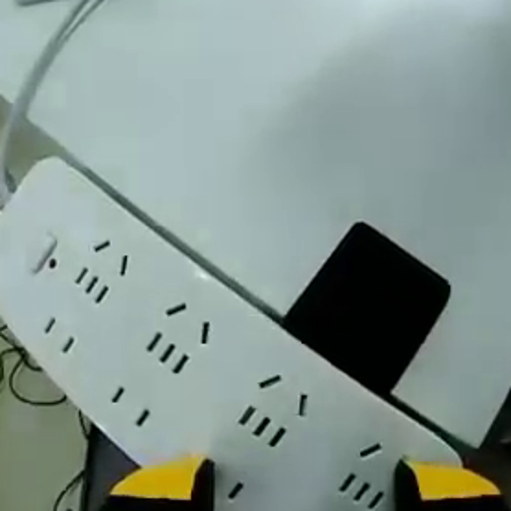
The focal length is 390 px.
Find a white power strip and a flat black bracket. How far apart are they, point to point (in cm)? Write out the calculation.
White power strip: pixel (181, 348), depth ≈ 12.9 cm
Flat black bracket: pixel (368, 304), depth ≈ 14.8 cm
Gap across the image ≈ 7.0 cm
Depth gap = 14.8 − 12.9 = 1.9 cm
Distance = √(gap across the image² + depth gap²) = √(7.0² + 1.9²) = 7.3 cm
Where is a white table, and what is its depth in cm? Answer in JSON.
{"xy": [348, 46], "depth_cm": 19.1}
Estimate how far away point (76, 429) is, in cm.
79.8
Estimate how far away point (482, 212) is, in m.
0.164
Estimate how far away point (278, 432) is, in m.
0.123
